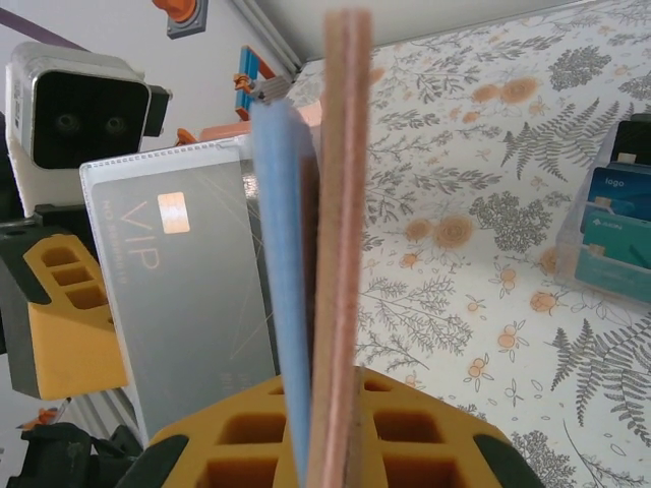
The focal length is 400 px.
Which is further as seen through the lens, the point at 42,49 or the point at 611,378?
the point at 611,378

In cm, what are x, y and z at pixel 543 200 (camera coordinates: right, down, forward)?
(20.6, -4.0, 37.9)

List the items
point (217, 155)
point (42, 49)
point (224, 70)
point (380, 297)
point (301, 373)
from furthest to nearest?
point (224, 70)
point (380, 297)
point (42, 49)
point (217, 155)
point (301, 373)

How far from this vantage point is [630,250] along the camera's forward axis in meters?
0.282

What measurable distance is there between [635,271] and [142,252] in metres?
0.317

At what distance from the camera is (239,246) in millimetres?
113

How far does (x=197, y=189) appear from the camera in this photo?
0.111 m

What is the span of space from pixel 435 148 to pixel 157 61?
21.32 inches

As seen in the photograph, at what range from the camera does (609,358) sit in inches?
11.33

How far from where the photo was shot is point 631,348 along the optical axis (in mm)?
283

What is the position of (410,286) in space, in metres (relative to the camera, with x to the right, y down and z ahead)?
(0.087, 0.045, 0.418)

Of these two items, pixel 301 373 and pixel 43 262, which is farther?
pixel 43 262

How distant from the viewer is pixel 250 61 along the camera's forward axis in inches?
33.44

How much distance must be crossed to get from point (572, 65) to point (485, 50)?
0.128 metres

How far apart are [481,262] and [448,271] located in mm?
33

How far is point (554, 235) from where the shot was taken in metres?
0.355

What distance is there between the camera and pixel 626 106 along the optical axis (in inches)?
14.87
